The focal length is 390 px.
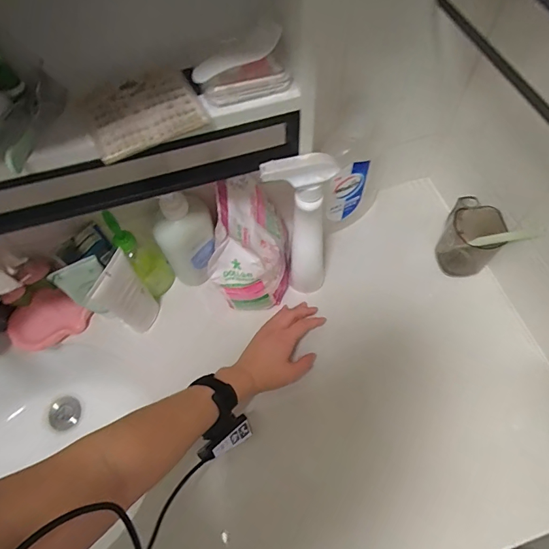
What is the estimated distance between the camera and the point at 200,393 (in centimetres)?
45.7

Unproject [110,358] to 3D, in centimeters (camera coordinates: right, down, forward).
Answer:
(-33.3, 17.1, 79.7)

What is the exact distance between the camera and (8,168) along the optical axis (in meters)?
0.303

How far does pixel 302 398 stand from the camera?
0.586 meters

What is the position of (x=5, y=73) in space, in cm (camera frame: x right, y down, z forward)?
(-20.9, -15.7, 30.6)

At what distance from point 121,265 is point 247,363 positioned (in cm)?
21.7

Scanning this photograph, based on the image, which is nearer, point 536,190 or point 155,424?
point 155,424

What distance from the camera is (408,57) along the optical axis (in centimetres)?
49.7

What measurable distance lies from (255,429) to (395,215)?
43.4cm

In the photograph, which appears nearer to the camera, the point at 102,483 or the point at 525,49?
the point at 102,483

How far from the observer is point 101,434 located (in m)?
0.354

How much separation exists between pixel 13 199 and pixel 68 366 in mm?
482

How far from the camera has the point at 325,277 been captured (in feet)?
2.210

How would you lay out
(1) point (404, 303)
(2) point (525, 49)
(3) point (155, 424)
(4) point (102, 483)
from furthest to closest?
(1) point (404, 303) > (2) point (525, 49) > (3) point (155, 424) > (4) point (102, 483)

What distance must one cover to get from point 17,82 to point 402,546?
2.168 ft

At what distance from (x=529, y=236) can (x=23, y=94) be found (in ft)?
2.029

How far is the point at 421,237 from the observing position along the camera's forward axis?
70.0 cm

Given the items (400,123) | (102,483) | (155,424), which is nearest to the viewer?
(102,483)

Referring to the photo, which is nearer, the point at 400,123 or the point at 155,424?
the point at 155,424

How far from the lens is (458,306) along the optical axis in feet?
2.126

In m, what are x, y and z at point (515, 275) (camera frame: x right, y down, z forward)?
(0.375, 0.002, 0.609)

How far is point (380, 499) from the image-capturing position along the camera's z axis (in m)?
0.539

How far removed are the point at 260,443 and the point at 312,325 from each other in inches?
7.32
